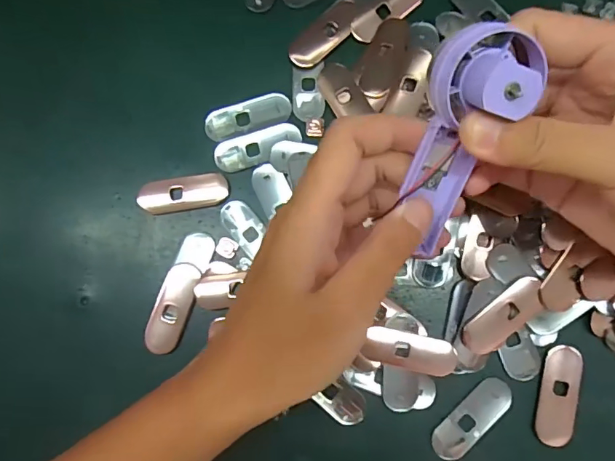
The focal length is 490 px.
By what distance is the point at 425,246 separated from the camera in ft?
0.694

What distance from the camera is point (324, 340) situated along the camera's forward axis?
182mm

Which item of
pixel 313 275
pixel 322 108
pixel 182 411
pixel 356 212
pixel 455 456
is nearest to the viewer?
pixel 313 275

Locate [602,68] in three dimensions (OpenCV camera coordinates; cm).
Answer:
(10.9, -6.0, 18.1)

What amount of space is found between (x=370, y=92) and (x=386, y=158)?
8.1 centimetres

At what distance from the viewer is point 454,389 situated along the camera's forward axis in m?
0.256

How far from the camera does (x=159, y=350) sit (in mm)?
262

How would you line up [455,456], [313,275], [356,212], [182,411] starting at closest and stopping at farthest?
[313,275] < [182,411] < [356,212] < [455,456]

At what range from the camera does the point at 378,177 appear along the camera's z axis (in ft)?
0.688

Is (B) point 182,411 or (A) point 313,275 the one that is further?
(B) point 182,411

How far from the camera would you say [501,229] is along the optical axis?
9.97 inches

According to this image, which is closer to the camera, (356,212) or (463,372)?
(356,212)

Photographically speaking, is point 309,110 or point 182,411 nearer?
point 182,411

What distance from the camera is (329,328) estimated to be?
7.10 inches

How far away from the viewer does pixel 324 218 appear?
0.604ft

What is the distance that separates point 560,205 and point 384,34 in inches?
5.43

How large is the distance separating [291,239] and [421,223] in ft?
0.176

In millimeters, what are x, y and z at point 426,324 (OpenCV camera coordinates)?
(65, 51, 264)

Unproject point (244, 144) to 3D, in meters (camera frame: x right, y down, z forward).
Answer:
(-0.036, -0.049, 0.280)

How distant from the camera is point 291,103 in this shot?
282 millimetres

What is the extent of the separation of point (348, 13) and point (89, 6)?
0.468 metres

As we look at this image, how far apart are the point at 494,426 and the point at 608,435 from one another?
2.29 inches
